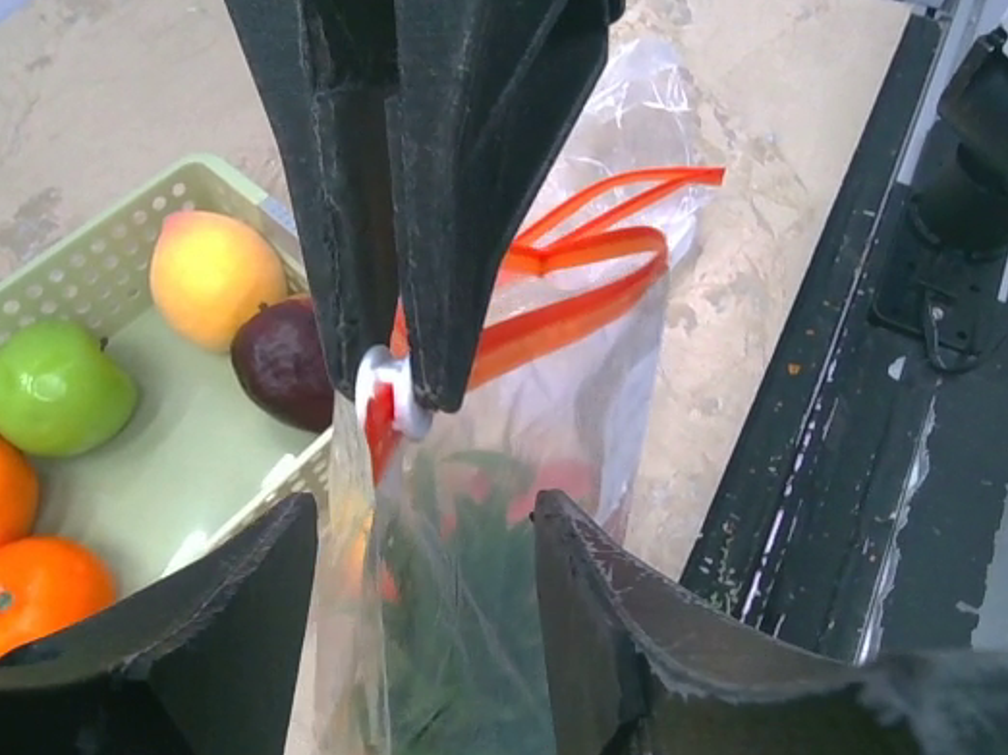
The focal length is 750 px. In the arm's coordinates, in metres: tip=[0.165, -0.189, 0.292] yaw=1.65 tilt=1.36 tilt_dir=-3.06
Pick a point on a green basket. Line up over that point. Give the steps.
Green basket: pixel (199, 460)
Spot straight below the gripper: (424, 507)
Error right in the image ≈ -0.159 m
Error up in the image ≈ 0.133 m
Image right, in the arm's axes = (cos(yaw), sin(yaw)) = (cos(1.65), sin(1.65)) = (-0.079, 0.997)
Image up, in the arm's axes = (-sin(yaw), cos(yaw)) = (-0.997, -0.079)
Move = error right × image right + error up × image up = -0.159 × (-0.079, 0.997) + 0.133 × (-0.997, -0.079) = (-0.120, -0.169) m
Goal = tip + move = (0.165, -0.189) + (-0.120, -0.169) = (0.045, -0.358) m
Distance to move = √((-0.120)² + (-0.169)²) = 0.207 m
Lined up before the move (within 0.02 m)? 0.207 ≥ 0.02, so no
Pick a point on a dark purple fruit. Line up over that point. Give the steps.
Dark purple fruit: pixel (277, 350)
Spot straight below the gripper: (424, 507)
Error right in the image ≈ -0.099 m
Error up in the image ≈ 0.166 m
Image right, in the arm's axes = (cos(yaw), sin(yaw)) = (cos(1.65), sin(1.65)) = (-0.079, 0.997)
Image up, in the arm's axes = (-sin(yaw), cos(yaw)) = (-0.997, -0.079)
Move = error right × image right + error up × image up = -0.099 × (-0.079, 0.997) + 0.166 × (-0.997, -0.079) = (-0.158, -0.112) m
Goal = tip + move = (0.165, -0.189) + (-0.158, -0.112) = (0.007, -0.301) m
Distance to move = √((-0.158)² + (-0.112)²) = 0.194 m
Lined up before the move (within 0.02 m)? 0.194 ≥ 0.02, so no
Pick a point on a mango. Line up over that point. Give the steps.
Mango: pixel (217, 273)
Spot straight below the gripper: (424, 507)
Error right in the image ≈ -0.137 m
Error up in the image ≈ 0.213 m
Image right, in the arm's axes = (cos(yaw), sin(yaw)) = (cos(1.65), sin(1.65)) = (-0.079, 0.997)
Image up, in the arm's axes = (-sin(yaw), cos(yaw)) = (-0.997, -0.079)
Move = error right × image right + error up × image up = -0.137 × (-0.079, 0.997) + 0.213 × (-0.997, -0.079) = (-0.202, -0.153) m
Goal = tip + move = (0.165, -0.189) + (-0.202, -0.153) = (-0.037, -0.342) m
Distance to move = √((-0.202)² + (-0.153)²) = 0.253 m
Lined up before the move (within 0.02 m)? 0.253 ≥ 0.02, so no
